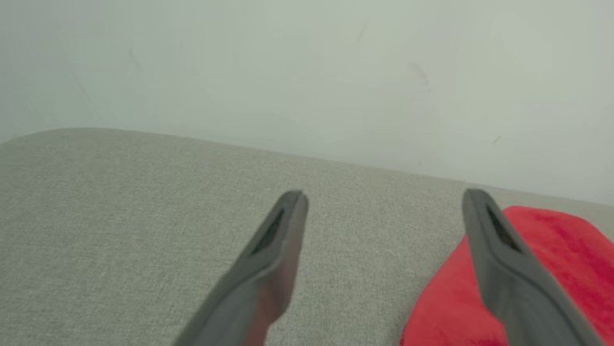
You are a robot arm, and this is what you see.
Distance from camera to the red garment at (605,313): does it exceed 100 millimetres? Yes
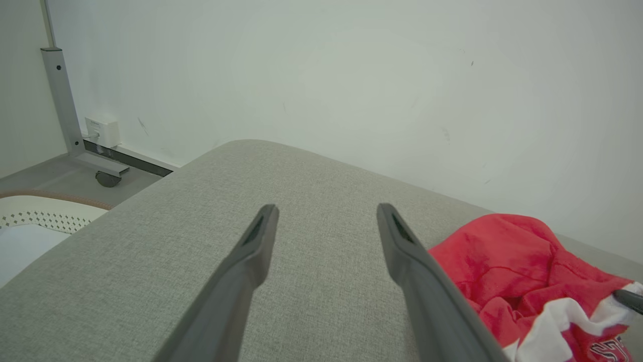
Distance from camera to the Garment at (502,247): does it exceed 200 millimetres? Yes
